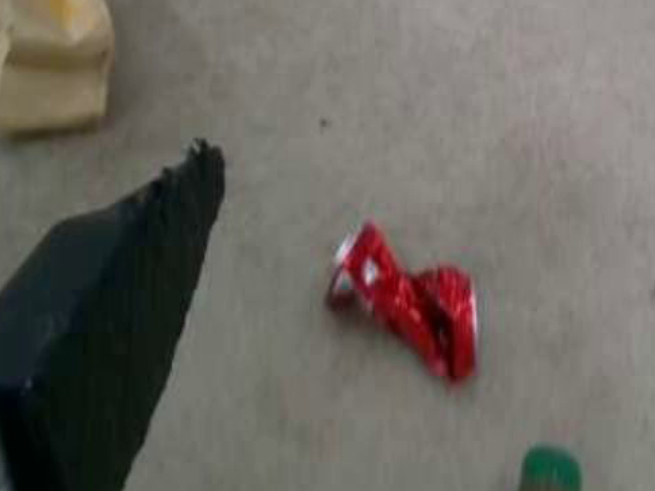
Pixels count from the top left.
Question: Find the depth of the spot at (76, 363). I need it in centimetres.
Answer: 8.2 cm.

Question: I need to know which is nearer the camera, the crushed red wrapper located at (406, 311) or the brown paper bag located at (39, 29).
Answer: The crushed red wrapper.

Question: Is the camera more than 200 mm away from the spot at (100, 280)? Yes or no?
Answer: No.

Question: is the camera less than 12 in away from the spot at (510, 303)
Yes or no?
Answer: No.

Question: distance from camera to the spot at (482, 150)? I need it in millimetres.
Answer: 595 mm.

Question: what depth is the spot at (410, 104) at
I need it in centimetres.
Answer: 62.4 cm.

